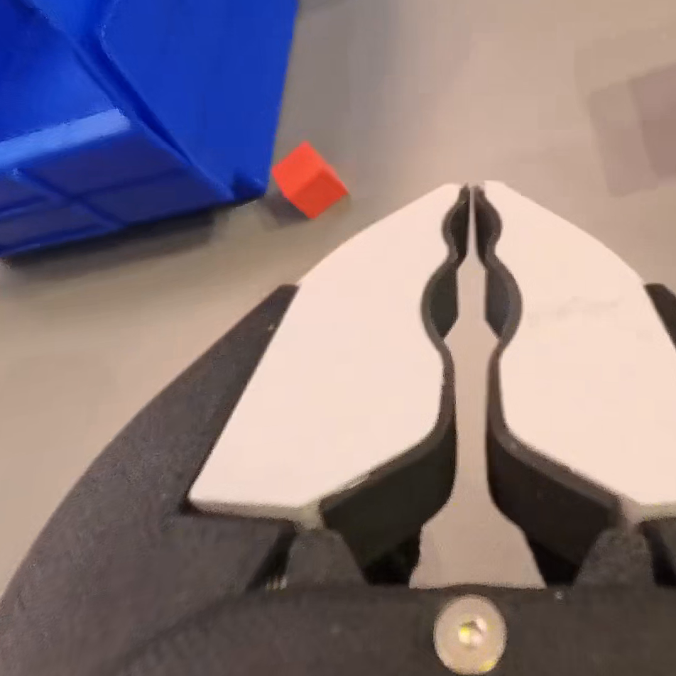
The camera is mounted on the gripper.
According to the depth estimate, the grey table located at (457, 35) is 24.6cm from the camera.
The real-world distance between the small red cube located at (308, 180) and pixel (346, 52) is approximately 9.2cm.
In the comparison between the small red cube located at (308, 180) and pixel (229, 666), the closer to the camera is pixel (229, 666).
